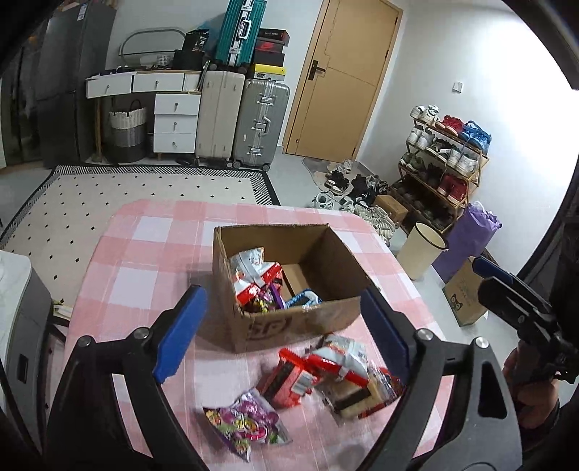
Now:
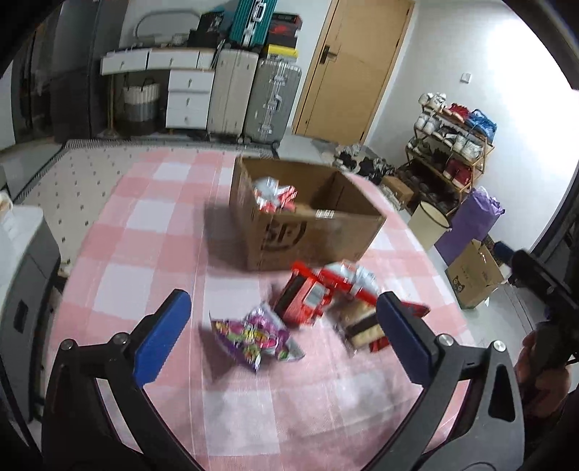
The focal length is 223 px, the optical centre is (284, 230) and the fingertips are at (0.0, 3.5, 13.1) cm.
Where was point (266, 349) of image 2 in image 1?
[256, 440]
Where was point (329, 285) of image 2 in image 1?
[317, 370]
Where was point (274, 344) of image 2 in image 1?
[263, 433]
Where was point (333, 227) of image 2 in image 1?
[320, 314]
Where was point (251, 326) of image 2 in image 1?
[242, 415]
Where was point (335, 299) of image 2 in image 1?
[324, 377]
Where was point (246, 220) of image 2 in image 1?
[229, 309]
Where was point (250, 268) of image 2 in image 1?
[237, 351]
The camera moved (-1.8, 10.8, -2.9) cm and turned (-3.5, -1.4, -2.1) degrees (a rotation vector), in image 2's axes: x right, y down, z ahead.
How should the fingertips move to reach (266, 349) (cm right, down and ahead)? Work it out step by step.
Match in image 1: (256, 440)
Lens distortion: too large to triangulate
Depth: about 22.5 cm
Right of the camera: about -2.0 cm
Down from the camera: about 13.4 cm
Offset = (right, down, depth) - fingertips = (-2.0, 13.4, 22.5) - (0.0, 3.5, 13.1) = (-2.0, 9.9, 9.4) cm
Between the fingers? no
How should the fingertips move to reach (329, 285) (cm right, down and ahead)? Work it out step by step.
Match in image 1: (317, 370)
Lens distortion: too large to triangulate
Depth: about 30.9 cm
Right of the camera: about 6.5 cm
Down from the camera: about 7.9 cm
Offset = (right, down, depth) - fingertips = (6.5, 7.9, 30.9) - (0.0, 3.5, 13.1) = (6.5, 4.4, 17.8) cm
Between the fingers? no
